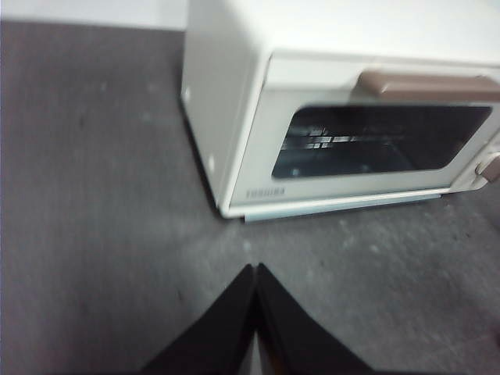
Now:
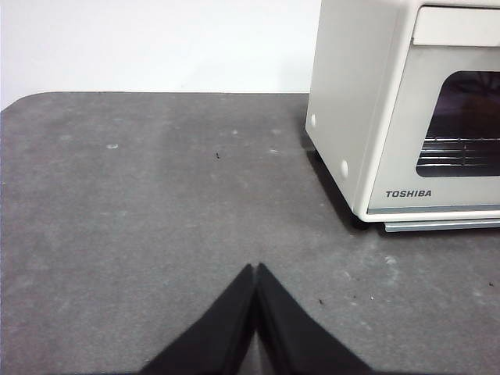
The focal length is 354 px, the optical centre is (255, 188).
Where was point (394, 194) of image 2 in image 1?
[253, 193]
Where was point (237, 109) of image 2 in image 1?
[107, 52]
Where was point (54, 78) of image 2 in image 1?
out of view
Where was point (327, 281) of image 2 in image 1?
[189, 275]
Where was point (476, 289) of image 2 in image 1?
[310, 269]
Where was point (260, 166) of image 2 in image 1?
[131, 137]
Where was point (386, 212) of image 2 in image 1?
[246, 206]
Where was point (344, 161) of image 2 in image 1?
[212, 156]
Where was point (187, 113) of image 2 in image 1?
[44, 55]
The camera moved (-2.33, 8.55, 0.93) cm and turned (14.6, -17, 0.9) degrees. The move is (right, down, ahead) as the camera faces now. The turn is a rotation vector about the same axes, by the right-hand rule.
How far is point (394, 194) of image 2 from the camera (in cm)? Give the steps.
Match in image 1: (253, 193)
Lens distortion: small
Corrected for the turn = (253, 193) rotated by (-14.6, 17, -0.9) degrees = (365, 288)
Shift in y = 288 - 194 = 94 px
Pixels from centre = 288 - 188 = 100 px
Depth = (focal length * move down - pixels from centre * move ahead) / shift = (354 * 8.55 - 100 * 0.93) / 94 = (3026.7 - 93) / 94 = 2933.7 / 94 = 31.2 cm
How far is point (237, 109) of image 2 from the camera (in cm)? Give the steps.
Match in image 1: (107, 52)
Lens distortion: small
Corrected for the turn = (107, 52) rotated by (-14.6, 17, -0.9) degrees = (224, 156)
Shift in y = 156 - 109 = 47 px
Pixels from centre = 156 - 188 = -32 px
Depth = (focal length * move down - pixels from centre * move ahead) / shift = (354 * 8.55 - (-32) * 0.93) / 47 = (3026.7 - (-29.76)) / 47 = 3056.46 / 47 = 65.0 cm
